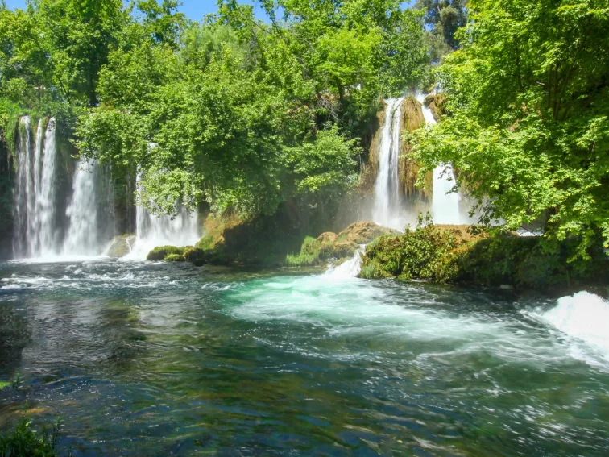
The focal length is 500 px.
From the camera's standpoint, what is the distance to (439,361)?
25.8ft

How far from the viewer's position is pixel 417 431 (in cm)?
549

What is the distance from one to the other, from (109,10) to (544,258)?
33.4 m

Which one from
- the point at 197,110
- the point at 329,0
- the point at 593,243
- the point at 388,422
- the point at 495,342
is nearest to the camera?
the point at 388,422

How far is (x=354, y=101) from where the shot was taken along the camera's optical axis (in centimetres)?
2539

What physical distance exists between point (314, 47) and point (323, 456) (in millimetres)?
24750

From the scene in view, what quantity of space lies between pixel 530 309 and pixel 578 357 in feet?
10.6

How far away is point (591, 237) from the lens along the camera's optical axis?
440 inches

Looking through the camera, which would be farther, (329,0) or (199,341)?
(329,0)

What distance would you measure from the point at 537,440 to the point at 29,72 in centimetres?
4325

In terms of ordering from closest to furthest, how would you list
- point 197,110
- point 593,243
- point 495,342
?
point 495,342
point 593,243
point 197,110

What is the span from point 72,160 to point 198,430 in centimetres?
2834

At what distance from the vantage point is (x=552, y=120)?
35.2 ft

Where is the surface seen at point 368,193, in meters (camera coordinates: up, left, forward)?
(1.67, -3.01, 23.62)

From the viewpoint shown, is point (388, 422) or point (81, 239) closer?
point (388, 422)

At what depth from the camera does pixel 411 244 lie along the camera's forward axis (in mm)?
15736

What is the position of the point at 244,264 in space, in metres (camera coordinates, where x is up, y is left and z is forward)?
(-1.56, 2.59, 21.41)

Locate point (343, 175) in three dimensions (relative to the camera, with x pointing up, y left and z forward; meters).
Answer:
(2.41, -1.76, 22.72)

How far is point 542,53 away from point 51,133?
1073 inches

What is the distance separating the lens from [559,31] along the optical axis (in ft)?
33.0

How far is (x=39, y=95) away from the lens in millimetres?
39081

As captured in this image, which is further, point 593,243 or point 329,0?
point 329,0

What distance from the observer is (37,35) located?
3450 centimetres
